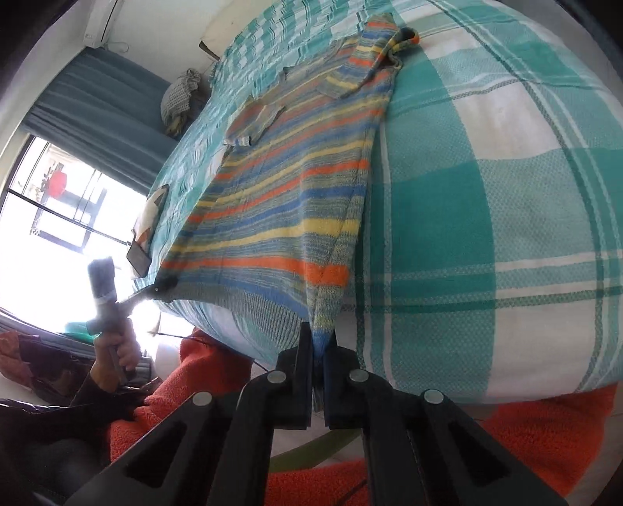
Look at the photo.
[request] From the camera's point of view, is the spot at pixel (x=388, y=269) or the spot at pixel (x=166, y=133) farther away?
[reply] The spot at pixel (x=166, y=133) lies farther out.
[request] What is the distance between the camera and the spot at pixel (x=211, y=156)?
[reply] The spot at pixel (x=211, y=156) sits about 20.8 in away.
[request] Tell me the distance from the viewpoint to the spot at pixel (x=294, y=245).
[reply] I'd say 8.3 in.
